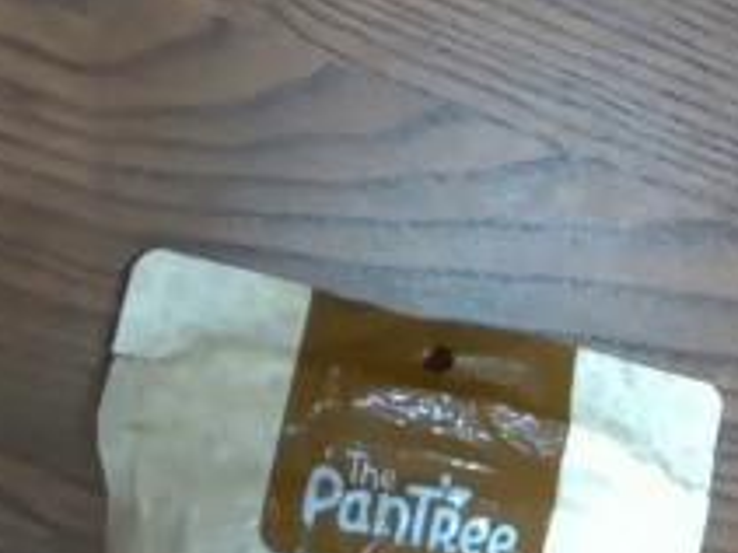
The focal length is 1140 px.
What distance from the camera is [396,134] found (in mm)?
296

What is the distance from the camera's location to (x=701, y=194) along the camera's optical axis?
12.06 inches

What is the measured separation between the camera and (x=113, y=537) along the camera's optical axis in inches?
10.63

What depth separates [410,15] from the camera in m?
0.30

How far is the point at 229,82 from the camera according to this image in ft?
0.95

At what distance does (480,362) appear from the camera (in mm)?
282

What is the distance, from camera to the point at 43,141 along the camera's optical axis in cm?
28.5

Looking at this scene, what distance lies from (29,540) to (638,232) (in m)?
0.18

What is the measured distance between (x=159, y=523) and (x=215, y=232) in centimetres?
7.5

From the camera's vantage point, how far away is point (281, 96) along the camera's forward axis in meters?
0.29

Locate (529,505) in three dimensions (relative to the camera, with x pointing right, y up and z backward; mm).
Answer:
(39, -56, -274)

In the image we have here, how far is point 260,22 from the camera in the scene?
292mm

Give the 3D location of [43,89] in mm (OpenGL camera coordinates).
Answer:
(-81, 46, -285)

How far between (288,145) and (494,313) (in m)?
0.07

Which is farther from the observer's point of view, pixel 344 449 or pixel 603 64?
pixel 603 64

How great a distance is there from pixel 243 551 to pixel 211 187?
0.301ft

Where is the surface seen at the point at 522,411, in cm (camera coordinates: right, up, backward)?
(3.8, -3.3, -27.8)

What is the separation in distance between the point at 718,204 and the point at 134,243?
15.5 centimetres

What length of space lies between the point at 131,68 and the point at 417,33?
0.07 meters
